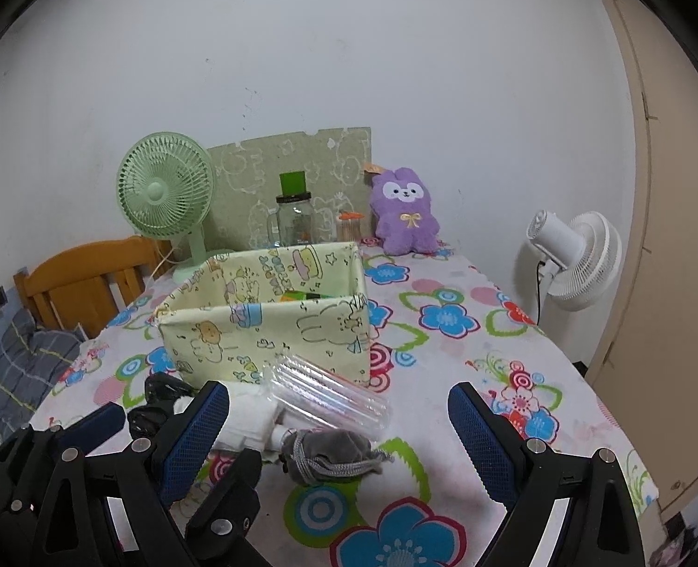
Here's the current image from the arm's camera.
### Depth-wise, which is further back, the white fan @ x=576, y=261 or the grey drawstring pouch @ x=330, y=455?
The white fan.

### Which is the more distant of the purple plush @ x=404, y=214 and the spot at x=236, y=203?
The spot at x=236, y=203.

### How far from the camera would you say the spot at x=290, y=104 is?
57.5 cm.

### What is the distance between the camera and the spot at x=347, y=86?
56.7 cm.

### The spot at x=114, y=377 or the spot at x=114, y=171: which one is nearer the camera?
The spot at x=114, y=377.

